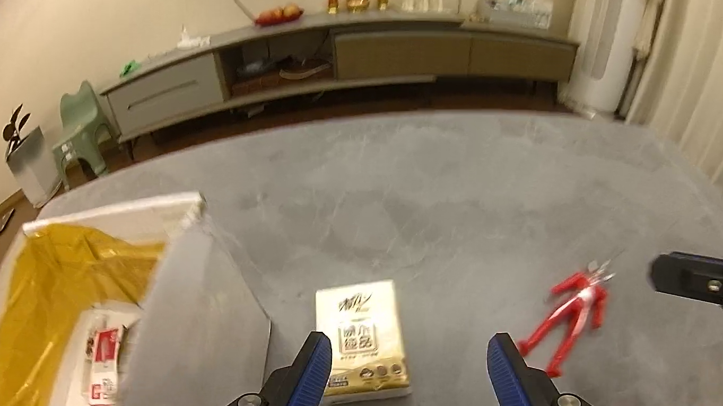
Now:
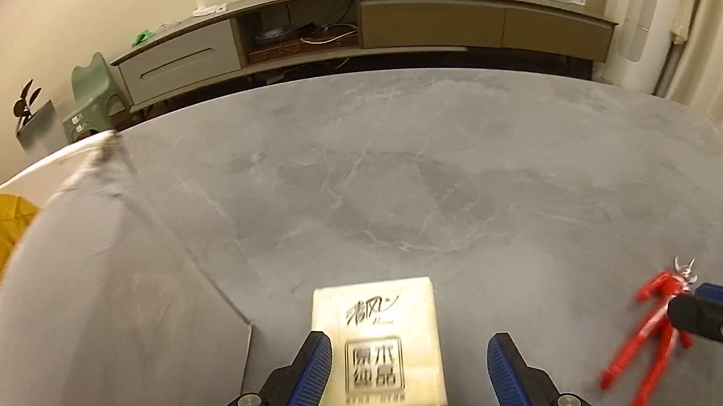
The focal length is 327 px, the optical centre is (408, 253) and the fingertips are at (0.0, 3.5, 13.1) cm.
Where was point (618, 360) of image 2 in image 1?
[531, 340]
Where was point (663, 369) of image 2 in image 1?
[572, 345]
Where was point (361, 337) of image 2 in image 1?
[348, 320]
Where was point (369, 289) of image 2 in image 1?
[352, 289]
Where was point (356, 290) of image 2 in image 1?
[344, 290]
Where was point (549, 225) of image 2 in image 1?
[484, 242]
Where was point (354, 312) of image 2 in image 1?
[343, 304]
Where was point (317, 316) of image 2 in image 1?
[318, 312]
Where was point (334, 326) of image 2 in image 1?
[331, 314]
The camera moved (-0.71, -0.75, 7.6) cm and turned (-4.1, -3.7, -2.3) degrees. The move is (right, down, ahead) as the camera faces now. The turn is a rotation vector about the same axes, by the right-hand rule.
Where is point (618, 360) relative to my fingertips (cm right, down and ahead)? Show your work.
Same point in image 1: (531, 340)
Lens distortion: too large to triangulate
Depth ≈ 13.7 cm
Right of the camera ≈ 10.9 cm
Down from the camera ≈ 5.6 cm
From the fingertips = (right, down, depth) - fingertips = (10.9, 5.6, 13.7) - (0.0, 3.5, 13.1) = (10.9, 2.1, 0.6) cm
Would closing now pinch that exact spot? no
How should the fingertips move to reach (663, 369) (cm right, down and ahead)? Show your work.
Same point in image 1: (572, 345)
Lens distortion: too large to triangulate
Depth ≈ 12.9 cm
Right of the camera ≈ 13.9 cm
Down from the camera ≈ 6.3 cm
From the fingertips = (right, down, depth) - fingertips = (13.9, 6.3, 12.9) - (0.0, 3.5, 13.1) = (13.9, 2.8, -0.2) cm
Would closing now pinch that exact spot? no
